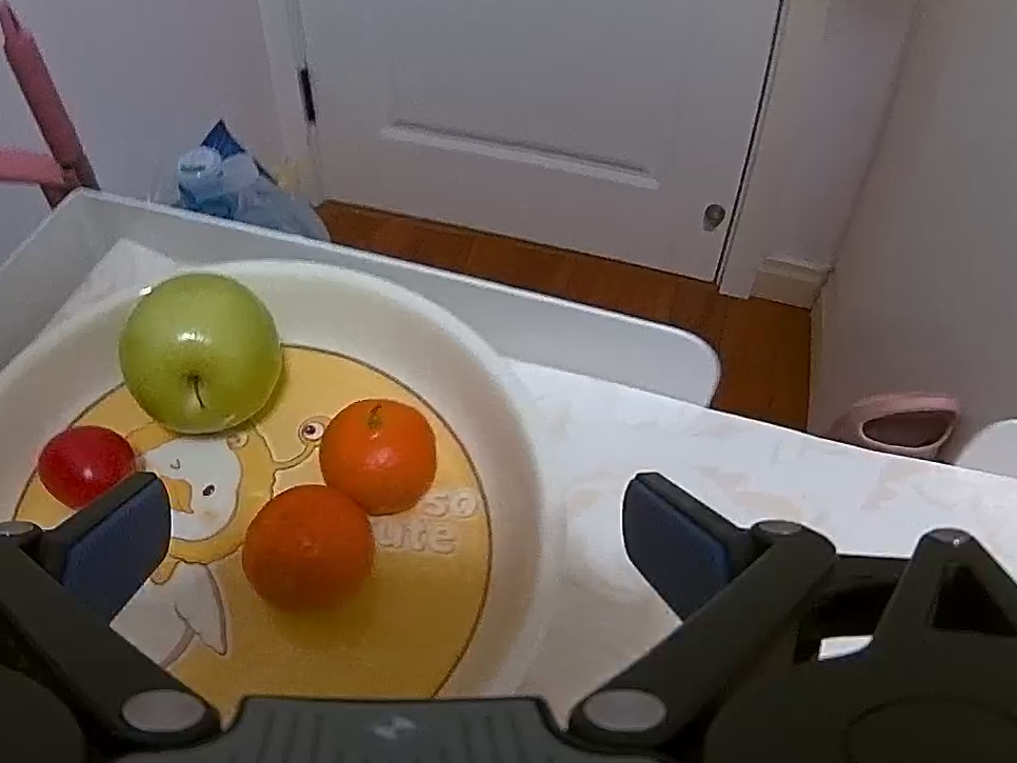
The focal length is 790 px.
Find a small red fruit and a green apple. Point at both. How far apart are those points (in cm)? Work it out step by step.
Small red fruit: pixel (86, 464), depth ≈ 23.4 cm
Green apple: pixel (200, 349), depth ≈ 24.0 cm
Gap in the image plane ≈ 5.3 cm
Depth gap = 24.0 - 23.4 = 0.6 cm
Straight-line distance = √(gap in the image plane² + depth gap²) = √(5.3² + 0.6²) = 5.3 cm
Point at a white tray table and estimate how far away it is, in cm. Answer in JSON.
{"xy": [591, 324], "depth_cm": 25.9}
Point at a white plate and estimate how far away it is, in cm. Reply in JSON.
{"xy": [485, 367], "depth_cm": 24.9}
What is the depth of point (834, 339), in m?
1.078
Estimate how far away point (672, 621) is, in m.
0.216
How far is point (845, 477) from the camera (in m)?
0.240
